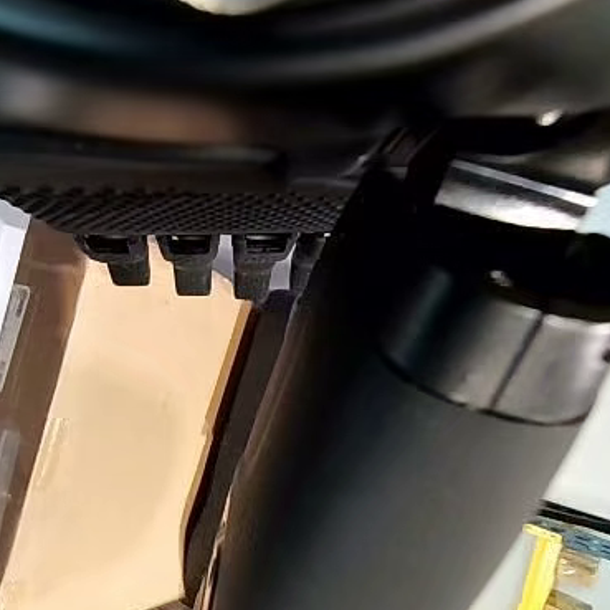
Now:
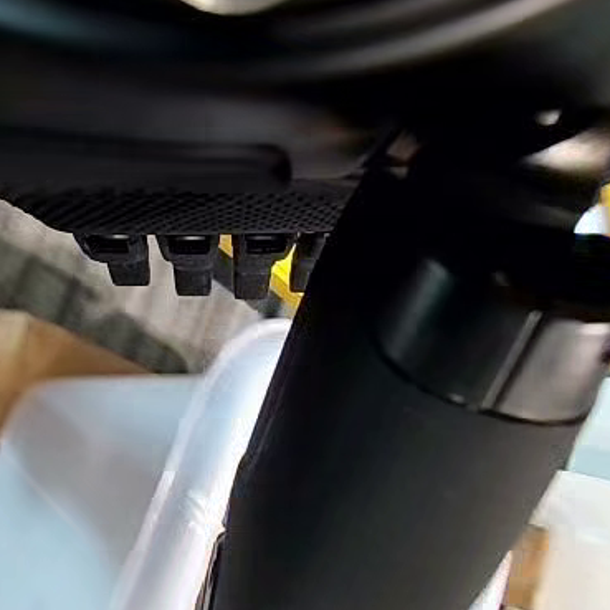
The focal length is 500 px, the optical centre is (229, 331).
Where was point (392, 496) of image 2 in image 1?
on the gripper
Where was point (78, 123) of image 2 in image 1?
on the gripper
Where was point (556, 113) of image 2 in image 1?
on the gripper
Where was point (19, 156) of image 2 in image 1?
on the gripper
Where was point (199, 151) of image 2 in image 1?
on the gripper
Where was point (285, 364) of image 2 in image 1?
on the gripper
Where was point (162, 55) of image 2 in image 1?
on the gripper
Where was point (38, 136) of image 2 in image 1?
on the gripper
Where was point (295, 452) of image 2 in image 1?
on the gripper
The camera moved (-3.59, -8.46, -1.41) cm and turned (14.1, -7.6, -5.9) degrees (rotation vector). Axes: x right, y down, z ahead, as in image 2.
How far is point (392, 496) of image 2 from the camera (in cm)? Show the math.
In image 1: it moves with the camera, so can't triangulate
Depth ≈ 6.2 cm
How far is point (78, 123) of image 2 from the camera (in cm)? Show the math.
In image 1: it moves with the camera, so can't triangulate
Depth ≈ 5.6 cm
